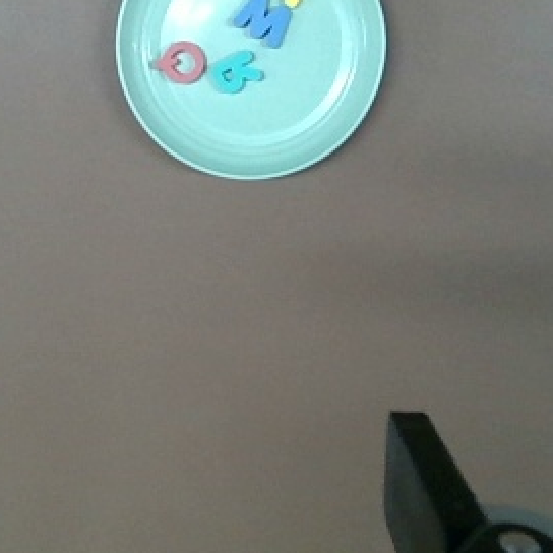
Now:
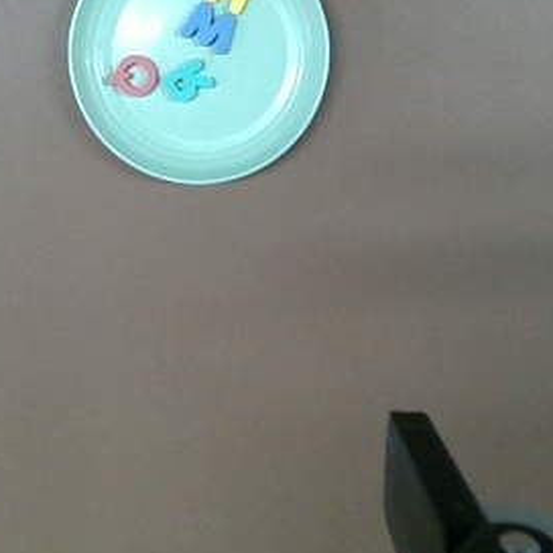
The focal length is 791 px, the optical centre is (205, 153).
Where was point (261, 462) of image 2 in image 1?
[276, 467]
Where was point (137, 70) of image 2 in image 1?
[185, 57]
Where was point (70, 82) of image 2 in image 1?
[115, 64]
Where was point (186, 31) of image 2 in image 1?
[238, 21]
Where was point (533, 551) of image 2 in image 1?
on the gripper
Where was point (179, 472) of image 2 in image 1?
[192, 469]
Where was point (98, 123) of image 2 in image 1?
[141, 108]
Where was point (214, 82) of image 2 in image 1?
[263, 75]
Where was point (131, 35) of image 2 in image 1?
[181, 21]
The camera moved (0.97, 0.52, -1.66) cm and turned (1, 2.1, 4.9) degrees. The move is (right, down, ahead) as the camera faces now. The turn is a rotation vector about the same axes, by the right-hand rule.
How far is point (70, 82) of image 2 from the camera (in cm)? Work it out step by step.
Same point in image 1: (115, 64)
Lens distortion: small
With the camera's turn undone = (115, 64) rotated by (-1, -2.1, -4.9) degrees = (79, 87)
Shift in x = 79 - 70 = 9 px, too small to triangulate
Depth ≈ 63.4 cm
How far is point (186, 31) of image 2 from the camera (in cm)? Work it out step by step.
Same point in image 1: (238, 21)
Lens distortion: small
With the camera's turn undone = (238, 21) rotated by (-1, -2.1, -4.9) degrees = (198, 34)
Shift in x = 198 - 186 = 12 px
Pixels from centre = 198 - 205 = -7 px
Depth = (focal length · move right - pixels from centre · move ahead) / shift = (791 · 0.97 - (-7) · (-1.66)) / 12 = (767.27 - 11.62) / 12 = 755.65 / 12 = 63.0 cm
